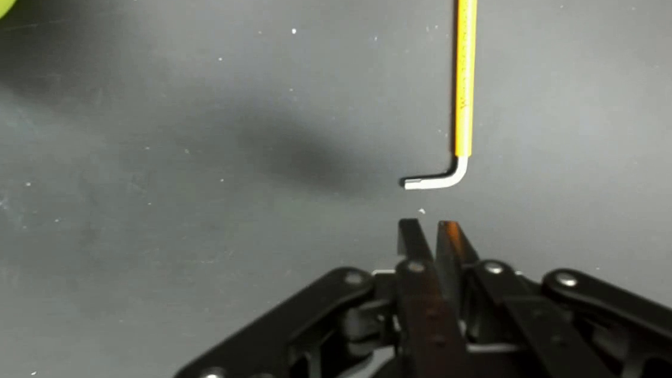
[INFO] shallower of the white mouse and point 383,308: Not visible
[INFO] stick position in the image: 465,71
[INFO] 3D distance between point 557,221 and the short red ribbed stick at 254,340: No short red ribbed stick in this image
